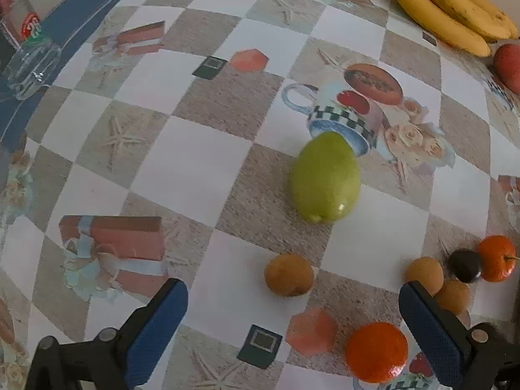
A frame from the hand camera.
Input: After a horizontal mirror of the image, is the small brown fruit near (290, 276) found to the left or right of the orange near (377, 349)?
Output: right
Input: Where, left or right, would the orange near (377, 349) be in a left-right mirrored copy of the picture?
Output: left
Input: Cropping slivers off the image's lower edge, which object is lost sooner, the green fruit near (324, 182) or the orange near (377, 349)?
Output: the orange
